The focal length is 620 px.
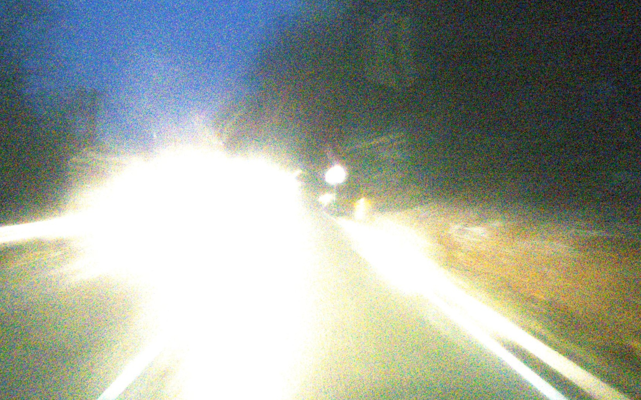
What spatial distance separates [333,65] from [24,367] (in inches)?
1593

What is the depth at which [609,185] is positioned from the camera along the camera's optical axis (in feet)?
36.6

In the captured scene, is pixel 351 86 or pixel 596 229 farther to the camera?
pixel 351 86

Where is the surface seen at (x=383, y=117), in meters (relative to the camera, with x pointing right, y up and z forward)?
(5.31, 6.66, 52.68)

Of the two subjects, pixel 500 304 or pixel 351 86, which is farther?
pixel 351 86

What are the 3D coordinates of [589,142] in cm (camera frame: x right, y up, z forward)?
(662, 134, 1522)

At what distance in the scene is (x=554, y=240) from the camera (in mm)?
10656

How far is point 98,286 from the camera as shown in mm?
9877

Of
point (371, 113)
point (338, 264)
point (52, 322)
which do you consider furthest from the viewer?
point (371, 113)

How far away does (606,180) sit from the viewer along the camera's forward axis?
11.6 metres

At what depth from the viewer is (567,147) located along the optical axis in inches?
698

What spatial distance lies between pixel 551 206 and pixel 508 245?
161 centimetres

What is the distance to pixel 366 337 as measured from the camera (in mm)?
6748

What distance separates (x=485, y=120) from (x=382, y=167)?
26.7m

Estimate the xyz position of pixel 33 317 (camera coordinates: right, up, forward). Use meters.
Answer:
(-3.51, -1.37, 7.65)

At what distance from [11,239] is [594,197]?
1110cm

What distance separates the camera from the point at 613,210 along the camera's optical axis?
404 inches

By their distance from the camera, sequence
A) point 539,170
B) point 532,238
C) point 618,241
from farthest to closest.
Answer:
point 539,170, point 532,238, point 618,241

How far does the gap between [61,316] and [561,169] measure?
467 inches

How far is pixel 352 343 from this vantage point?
6.53 meters

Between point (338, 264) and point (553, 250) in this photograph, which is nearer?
point (553, 250)

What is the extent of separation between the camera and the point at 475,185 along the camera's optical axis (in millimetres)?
24210

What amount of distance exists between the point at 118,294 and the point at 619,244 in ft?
23.8
